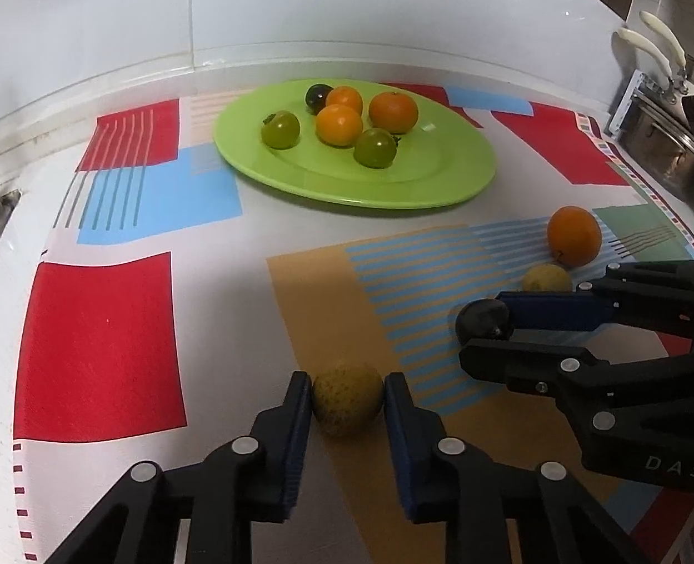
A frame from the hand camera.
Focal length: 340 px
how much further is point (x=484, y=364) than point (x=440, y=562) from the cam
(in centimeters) 4 cm
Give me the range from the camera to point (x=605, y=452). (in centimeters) 6 cm
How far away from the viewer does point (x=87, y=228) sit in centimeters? 16 cm
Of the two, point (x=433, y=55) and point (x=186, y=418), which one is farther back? Point (x=433, y=55)
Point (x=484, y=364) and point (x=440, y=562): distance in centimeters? 8 cm
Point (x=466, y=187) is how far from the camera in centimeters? 21 cm
